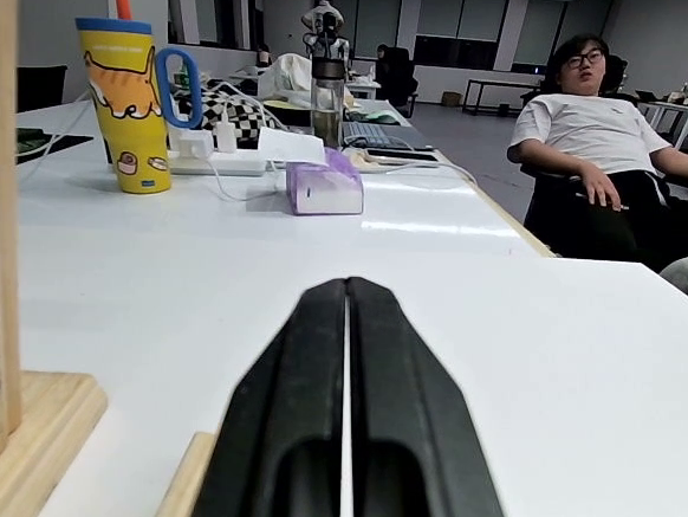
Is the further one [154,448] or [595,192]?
[595,192]

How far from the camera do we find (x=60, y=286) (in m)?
0.290

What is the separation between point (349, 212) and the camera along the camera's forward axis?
0.495 meters

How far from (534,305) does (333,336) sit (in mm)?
300

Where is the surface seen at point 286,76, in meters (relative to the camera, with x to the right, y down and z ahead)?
(-0.232, -0.731, 1.482)

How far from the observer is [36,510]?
142 millimetres

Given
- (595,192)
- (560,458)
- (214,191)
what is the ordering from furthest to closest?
(595,192) → (214,191) → (560,458)

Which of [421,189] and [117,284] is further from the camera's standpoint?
[421,189]

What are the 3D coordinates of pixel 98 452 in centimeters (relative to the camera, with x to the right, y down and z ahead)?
(-12.1, 9.5, 17.1)

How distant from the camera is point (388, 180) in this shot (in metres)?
0.659

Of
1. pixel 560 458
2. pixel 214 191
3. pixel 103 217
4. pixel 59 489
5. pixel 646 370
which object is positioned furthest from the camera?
pixel 214 191

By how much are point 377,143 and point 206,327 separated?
2.466 feet

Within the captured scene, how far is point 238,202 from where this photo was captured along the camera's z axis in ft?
1.670

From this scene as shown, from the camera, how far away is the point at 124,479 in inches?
6.31

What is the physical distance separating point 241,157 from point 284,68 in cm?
104.9

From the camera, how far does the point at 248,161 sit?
62.1cm

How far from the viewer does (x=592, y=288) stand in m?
0.354

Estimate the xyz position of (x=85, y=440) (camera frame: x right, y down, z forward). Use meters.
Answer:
(-0.130, 0.092, 0.175)

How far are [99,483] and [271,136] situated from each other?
17.53 inches

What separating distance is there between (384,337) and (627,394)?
0.815 feet

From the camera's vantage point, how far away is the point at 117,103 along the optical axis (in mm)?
449

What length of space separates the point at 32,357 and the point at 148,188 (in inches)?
13.37
